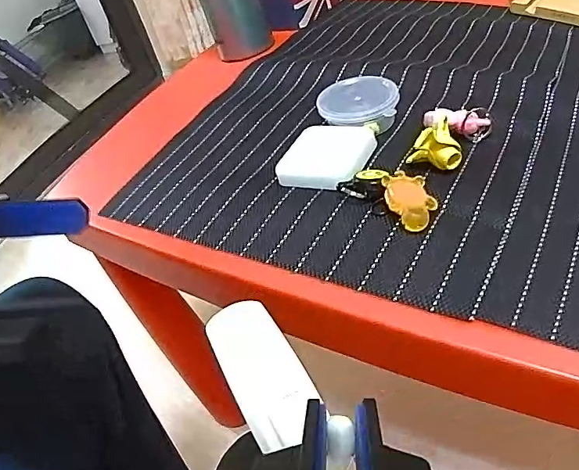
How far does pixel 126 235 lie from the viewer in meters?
0.346

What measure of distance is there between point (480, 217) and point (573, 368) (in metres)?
0.107

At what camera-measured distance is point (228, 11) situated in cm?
48.8

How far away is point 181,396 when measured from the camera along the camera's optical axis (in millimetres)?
806

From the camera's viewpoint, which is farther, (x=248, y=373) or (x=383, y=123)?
(x=383, y=123)

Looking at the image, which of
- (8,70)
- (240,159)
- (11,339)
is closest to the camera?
(11,339)

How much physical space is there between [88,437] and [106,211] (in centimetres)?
18.0

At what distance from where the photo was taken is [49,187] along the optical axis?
148.5cm

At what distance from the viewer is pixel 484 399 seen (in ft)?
0.723

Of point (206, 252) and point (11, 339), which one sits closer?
point (11, 339)

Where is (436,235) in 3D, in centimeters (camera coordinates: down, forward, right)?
(-0.1, 25.9, 8.1)

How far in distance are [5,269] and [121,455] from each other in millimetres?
1219

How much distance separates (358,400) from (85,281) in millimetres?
764

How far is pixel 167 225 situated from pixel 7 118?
2445 mm

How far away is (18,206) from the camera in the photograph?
21.4 cm

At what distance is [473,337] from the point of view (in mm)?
209

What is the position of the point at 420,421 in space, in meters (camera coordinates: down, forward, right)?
(0.269, 0.646, 0.189)

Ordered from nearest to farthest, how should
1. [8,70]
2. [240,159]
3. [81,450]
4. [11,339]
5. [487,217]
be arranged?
[11,339], [487,217], [81,450], [240,159], [8,70]

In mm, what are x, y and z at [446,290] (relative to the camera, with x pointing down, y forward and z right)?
(27, 231, 78)

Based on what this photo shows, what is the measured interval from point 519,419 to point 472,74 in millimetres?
497

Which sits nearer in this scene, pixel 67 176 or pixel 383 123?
pixel 383 123

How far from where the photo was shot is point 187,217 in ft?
1.103

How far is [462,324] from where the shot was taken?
0.216m
